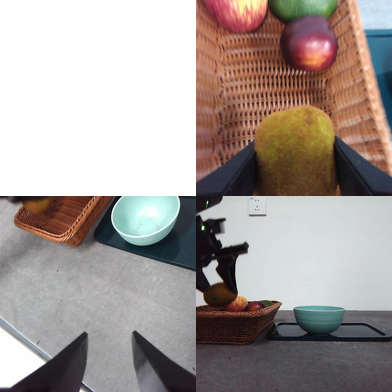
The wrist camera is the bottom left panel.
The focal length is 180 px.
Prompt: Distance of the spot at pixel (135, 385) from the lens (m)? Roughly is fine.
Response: 0.27 meters

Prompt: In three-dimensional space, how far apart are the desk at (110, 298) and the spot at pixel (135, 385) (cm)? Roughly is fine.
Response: 15 centimeters

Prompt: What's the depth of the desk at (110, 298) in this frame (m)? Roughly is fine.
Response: 0.35 meters

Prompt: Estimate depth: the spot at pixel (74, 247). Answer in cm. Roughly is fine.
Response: 43 centimeters

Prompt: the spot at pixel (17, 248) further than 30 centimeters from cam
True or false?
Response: True

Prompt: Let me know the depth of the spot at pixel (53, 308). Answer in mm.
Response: 385 millimeters

